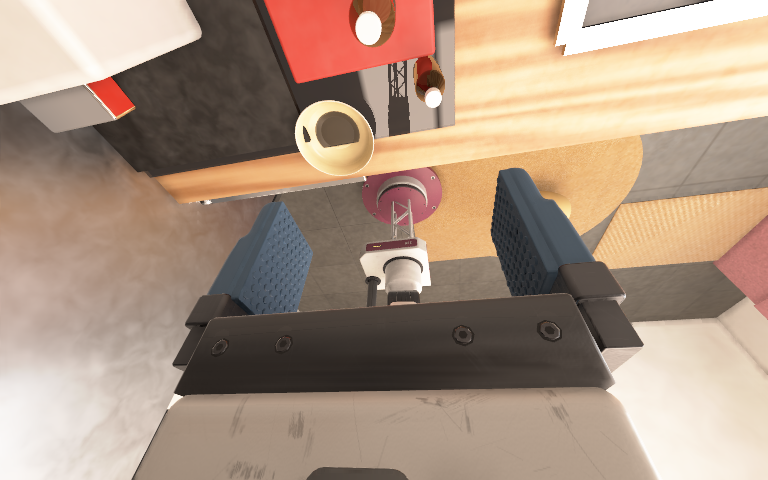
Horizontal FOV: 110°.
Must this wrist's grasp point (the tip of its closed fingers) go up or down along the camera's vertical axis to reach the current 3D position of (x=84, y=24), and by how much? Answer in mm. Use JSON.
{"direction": "up", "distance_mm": 253}

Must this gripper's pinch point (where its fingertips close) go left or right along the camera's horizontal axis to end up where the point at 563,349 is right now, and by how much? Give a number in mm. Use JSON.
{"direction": "right", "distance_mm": 33}

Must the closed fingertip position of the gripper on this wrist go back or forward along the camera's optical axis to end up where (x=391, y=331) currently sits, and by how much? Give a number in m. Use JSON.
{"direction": "back", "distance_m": 0.067}

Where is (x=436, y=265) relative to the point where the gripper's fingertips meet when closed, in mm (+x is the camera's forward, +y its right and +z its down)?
(2381, 486, 249)

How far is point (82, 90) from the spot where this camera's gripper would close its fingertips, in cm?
52.0

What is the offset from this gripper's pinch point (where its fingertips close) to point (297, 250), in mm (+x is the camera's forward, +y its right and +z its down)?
(1, -46, 16)

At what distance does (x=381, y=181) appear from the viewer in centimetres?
180.5

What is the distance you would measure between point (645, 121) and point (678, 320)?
3.875 metres

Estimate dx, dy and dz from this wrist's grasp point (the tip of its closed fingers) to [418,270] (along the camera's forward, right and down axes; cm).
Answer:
(122.4, 17.0, 16.4)

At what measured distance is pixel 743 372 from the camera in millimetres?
2670

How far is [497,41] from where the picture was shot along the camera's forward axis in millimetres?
544

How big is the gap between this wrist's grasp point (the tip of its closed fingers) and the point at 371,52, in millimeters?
542

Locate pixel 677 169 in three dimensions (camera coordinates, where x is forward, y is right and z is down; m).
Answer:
(1.725, 1.879, -0.451)

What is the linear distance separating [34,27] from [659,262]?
351.4 centimetres

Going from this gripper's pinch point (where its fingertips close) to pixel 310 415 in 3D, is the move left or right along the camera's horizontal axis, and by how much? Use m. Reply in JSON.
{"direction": "left", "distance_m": 0.018}

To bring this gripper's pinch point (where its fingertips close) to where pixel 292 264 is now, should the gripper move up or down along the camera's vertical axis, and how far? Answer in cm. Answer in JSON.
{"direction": "down", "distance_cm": 2.2}

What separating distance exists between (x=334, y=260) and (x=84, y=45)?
2.220 meters

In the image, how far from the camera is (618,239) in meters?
2.176

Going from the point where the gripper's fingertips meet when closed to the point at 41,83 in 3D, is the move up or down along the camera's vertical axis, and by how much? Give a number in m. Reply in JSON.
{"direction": "up", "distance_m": 0.192}

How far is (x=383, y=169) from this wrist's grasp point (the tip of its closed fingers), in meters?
0.662
